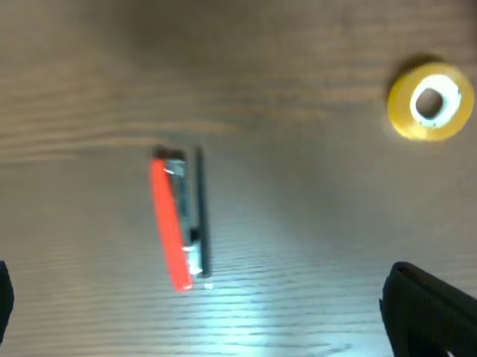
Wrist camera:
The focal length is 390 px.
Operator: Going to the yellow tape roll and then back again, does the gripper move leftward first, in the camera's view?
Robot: no
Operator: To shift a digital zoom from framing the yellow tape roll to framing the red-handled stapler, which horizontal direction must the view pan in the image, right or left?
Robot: left
